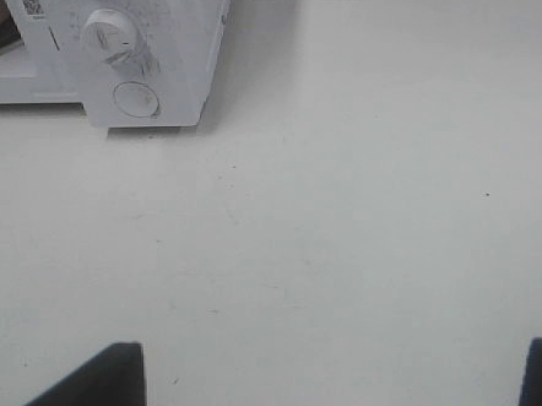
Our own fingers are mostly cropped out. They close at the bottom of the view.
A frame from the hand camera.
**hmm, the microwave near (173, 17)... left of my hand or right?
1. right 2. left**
2. left

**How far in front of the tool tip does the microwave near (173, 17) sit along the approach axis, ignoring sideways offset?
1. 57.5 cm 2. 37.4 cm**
2. 37.4 cm

